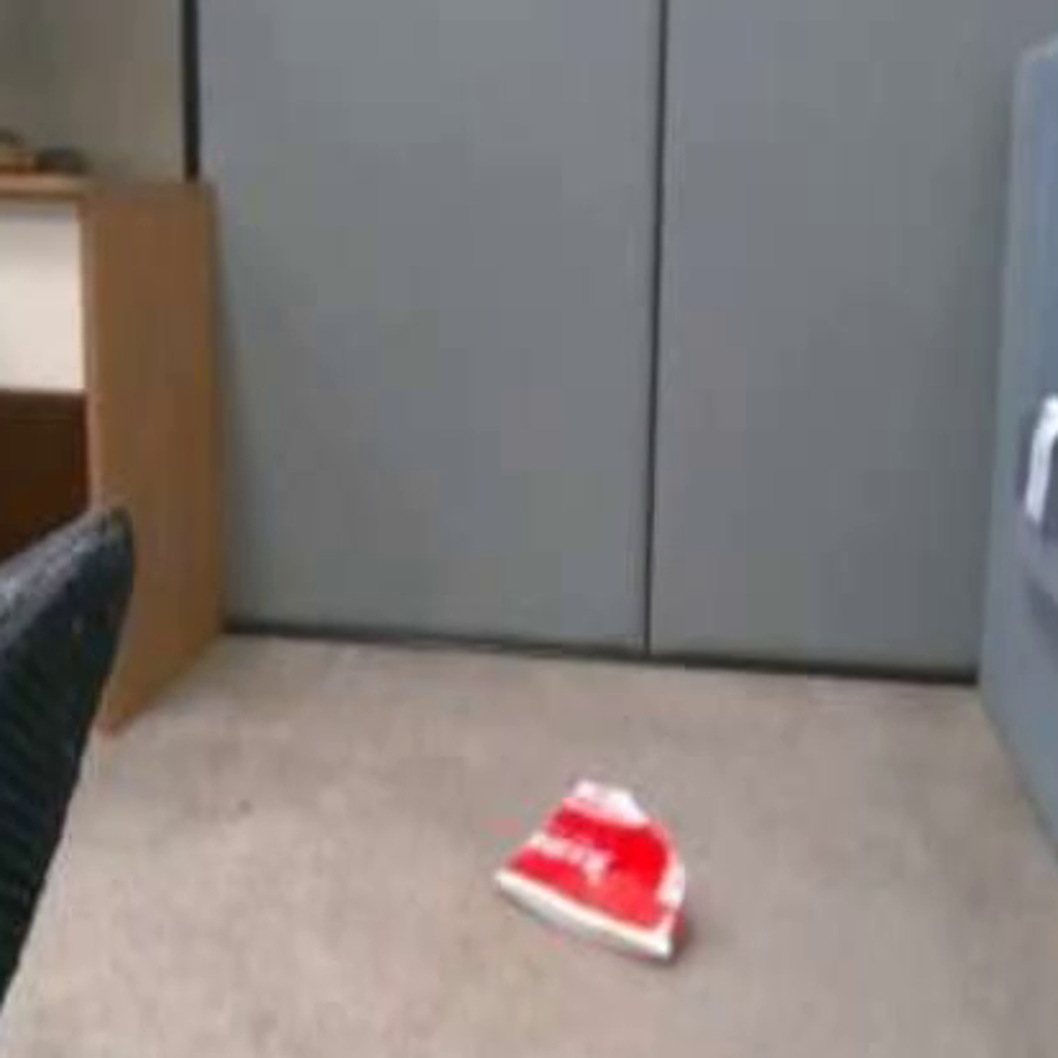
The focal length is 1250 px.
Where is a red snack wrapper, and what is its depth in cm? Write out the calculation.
Pixel: (601, 877)
Endpoints: (538, 831), (680, 902)
Apparent size = √((680 - 538)² + (902 - 831)²) = 159 px
Actual size ≈ 13.1 cm
Depth = focal length · actual size / apparent size = 1250 · 13.1 / 159 = 103.0 cm
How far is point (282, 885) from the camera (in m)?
1.043
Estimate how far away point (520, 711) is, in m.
1.401
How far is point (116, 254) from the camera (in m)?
1.268
